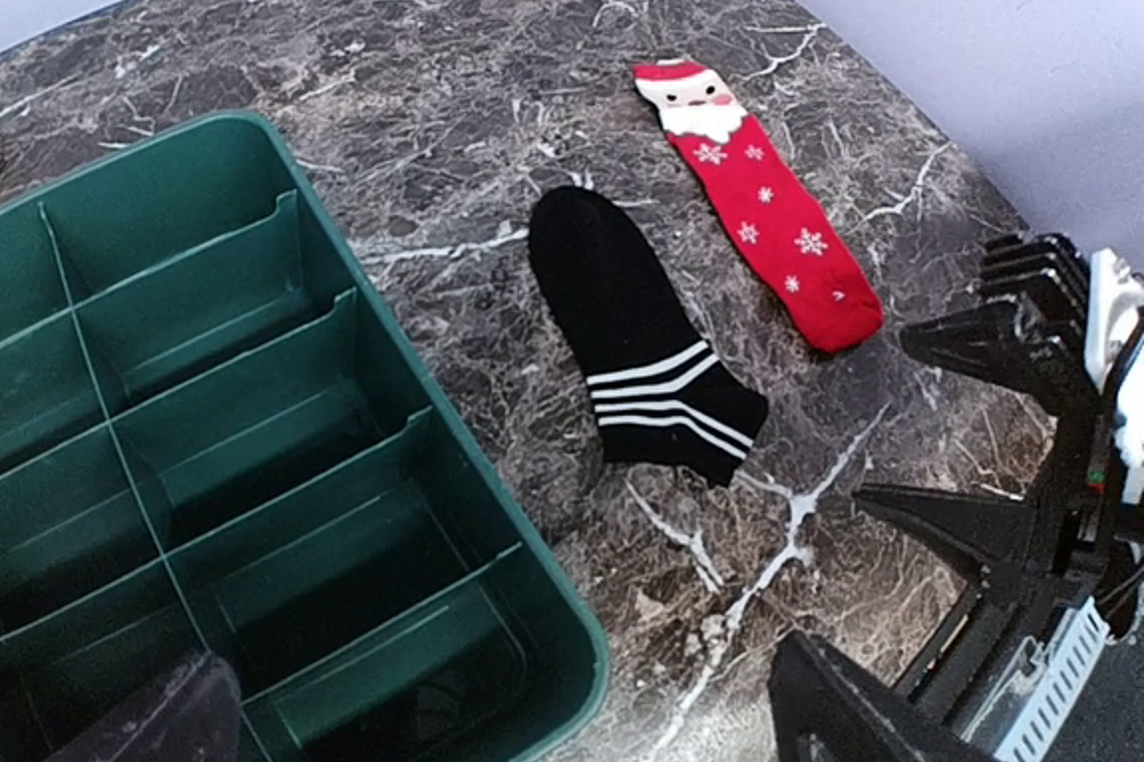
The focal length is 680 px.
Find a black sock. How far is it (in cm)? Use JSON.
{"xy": [669, 404], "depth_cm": 34.6}
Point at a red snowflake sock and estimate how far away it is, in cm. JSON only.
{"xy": [774, 223], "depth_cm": 41.9}
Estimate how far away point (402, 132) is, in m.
0.43
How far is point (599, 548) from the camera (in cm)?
30.7
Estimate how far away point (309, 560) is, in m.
0.29
